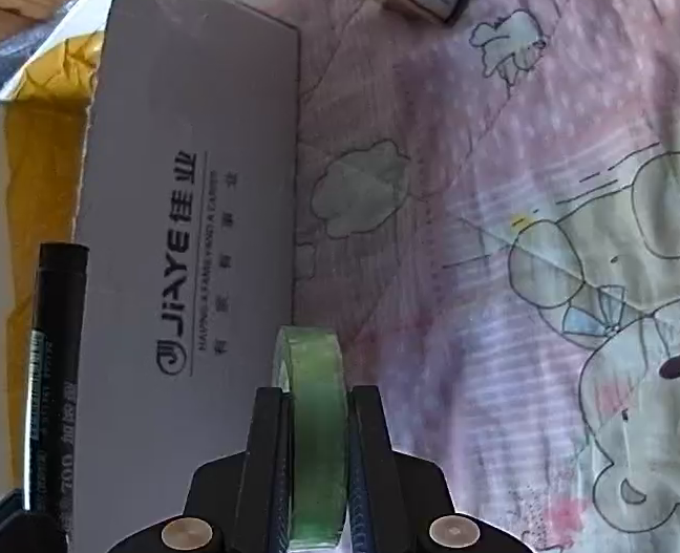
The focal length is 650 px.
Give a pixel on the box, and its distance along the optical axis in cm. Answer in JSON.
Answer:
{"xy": [192, 216], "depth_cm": 30.4}

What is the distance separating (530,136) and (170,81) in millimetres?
173

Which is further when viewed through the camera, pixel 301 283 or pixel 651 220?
pixel 301 283

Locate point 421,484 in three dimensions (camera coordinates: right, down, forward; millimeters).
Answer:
(13, 32, 96)

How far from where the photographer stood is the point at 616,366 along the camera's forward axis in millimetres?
215

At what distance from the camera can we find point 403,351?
287 mm

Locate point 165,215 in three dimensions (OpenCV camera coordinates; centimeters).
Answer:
(-8.1, -2.8, 29.3)

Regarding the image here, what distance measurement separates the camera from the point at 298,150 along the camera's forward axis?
1.178 feet

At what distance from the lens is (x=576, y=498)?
0.22m

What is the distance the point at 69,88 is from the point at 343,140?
0.23m

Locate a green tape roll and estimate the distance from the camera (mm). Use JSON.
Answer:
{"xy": [315, 437], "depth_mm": 115}

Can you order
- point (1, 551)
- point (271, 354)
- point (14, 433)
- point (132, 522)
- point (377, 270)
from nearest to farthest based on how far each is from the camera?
point (1, 551), point (132, 522), point (377, 270), point (271, 354), point (14, 433)

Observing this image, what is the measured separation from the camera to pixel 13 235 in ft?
1.47

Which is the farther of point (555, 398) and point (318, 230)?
point (318, 230)

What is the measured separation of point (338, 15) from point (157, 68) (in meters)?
0.11

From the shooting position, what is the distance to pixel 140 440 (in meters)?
0.27

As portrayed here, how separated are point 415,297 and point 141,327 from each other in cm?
12.3

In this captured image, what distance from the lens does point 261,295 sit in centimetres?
33.0

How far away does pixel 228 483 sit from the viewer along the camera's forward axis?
9.9cm

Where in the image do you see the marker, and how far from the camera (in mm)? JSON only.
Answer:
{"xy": [56, 374], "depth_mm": 157}
